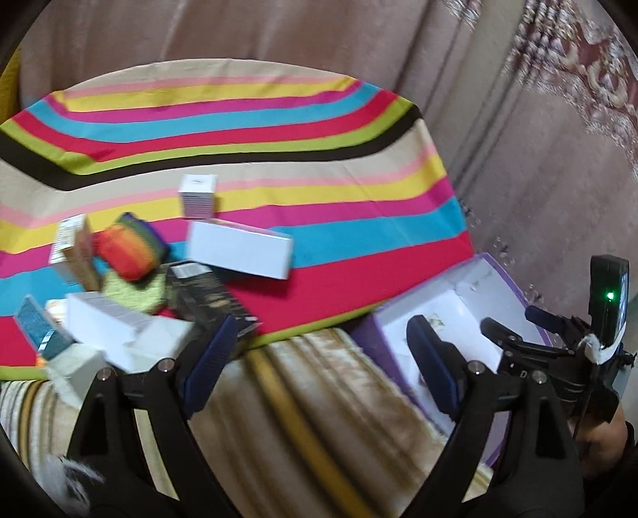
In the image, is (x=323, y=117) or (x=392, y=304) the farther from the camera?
(x=323, y=117)

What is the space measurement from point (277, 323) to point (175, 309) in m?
0.091

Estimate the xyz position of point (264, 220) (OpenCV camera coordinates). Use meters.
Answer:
(-0.073, -0.037, 0.301)

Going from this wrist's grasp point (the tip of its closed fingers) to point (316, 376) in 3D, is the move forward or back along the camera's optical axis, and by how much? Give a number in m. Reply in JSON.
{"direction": "forward", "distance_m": 0.034}

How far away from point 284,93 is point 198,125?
24.1 cm

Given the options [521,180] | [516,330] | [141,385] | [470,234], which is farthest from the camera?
[470,234]

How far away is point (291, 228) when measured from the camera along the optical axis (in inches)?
11.98

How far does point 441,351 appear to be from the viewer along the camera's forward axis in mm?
80

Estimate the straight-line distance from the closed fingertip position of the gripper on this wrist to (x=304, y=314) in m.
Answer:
0.102

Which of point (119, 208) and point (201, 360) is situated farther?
point (119, 208)

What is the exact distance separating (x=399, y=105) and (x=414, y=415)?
22.02 inches

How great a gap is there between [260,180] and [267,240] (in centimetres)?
20.2

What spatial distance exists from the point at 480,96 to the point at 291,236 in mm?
970

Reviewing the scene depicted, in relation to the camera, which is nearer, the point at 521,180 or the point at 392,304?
the point at 392,304

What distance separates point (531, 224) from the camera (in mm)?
722

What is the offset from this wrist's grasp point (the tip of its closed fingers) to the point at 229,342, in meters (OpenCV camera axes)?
(-0.041, 0.006, -0.034)

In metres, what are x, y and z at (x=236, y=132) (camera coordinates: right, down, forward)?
(-0.186, -0.253, 0.461)

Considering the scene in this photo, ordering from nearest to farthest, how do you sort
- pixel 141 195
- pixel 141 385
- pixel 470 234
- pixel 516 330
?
pixel 141 385
pixel 141 195
pixel 516 330
pixel 470 234

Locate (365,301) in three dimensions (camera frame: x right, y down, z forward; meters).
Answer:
(0.046, 0.055, 0.258)

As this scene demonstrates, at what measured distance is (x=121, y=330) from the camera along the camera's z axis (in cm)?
11.7

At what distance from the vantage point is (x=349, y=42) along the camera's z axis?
0.494m

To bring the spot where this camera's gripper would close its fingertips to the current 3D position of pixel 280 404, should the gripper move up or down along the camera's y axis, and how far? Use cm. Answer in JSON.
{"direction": "down", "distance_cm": 6.6}

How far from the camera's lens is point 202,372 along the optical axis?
7.3 centimetres

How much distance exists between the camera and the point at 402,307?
1.012ft

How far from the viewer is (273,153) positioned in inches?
17.16

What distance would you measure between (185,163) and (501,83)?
3.662 feet

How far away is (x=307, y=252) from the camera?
284 mm
